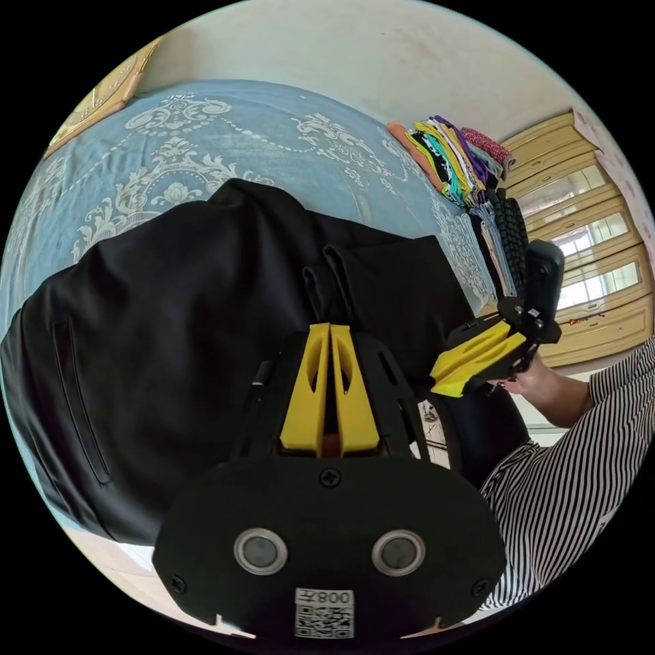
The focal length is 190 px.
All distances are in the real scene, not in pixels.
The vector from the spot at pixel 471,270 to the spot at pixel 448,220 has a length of 0.203 m.
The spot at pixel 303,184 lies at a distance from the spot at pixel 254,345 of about 0.264 m.
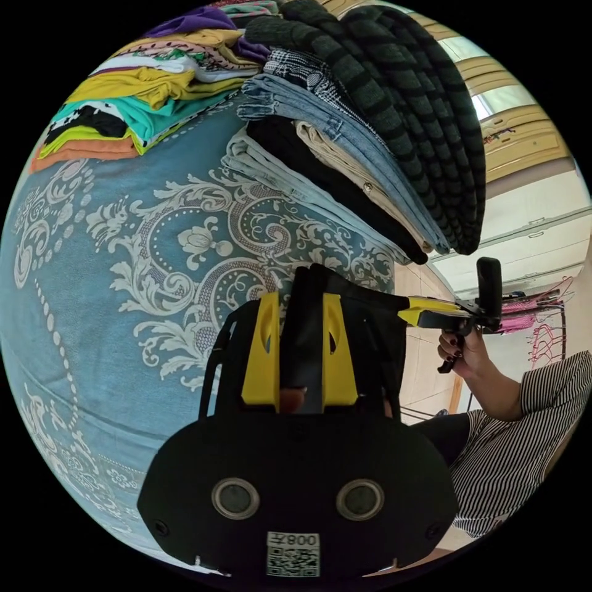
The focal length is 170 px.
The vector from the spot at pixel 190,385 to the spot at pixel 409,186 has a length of 0.318 m.
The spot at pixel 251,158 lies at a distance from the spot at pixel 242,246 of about 0.113 m.
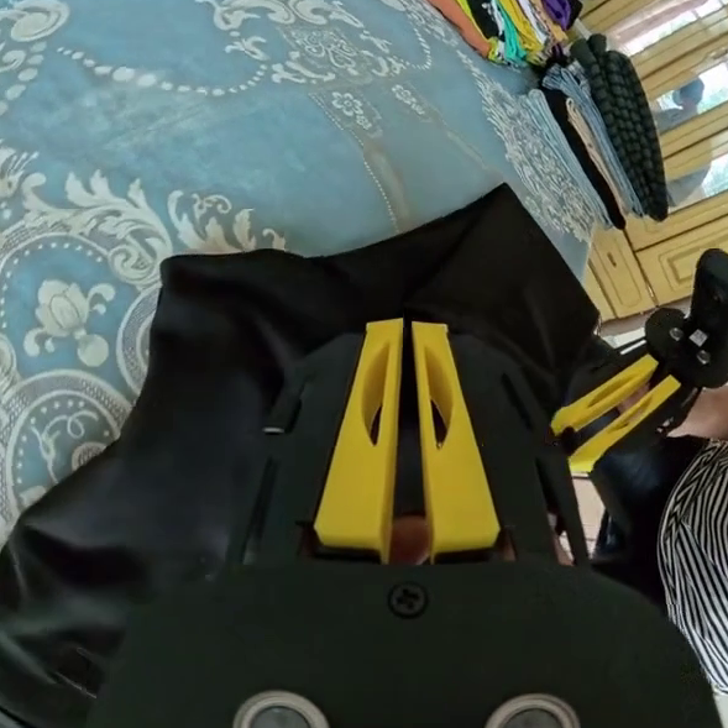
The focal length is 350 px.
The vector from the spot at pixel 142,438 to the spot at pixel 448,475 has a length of 0.141 m.
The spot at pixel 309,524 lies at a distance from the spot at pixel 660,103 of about 1.961 m.
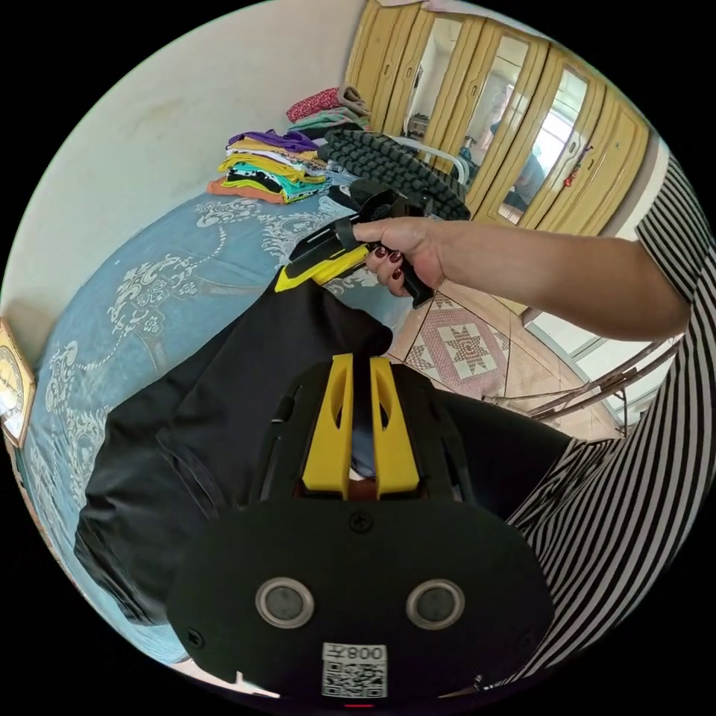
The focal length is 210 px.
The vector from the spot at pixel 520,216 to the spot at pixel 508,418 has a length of 1.599 m.
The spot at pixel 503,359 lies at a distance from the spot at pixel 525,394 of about 0.283 m.
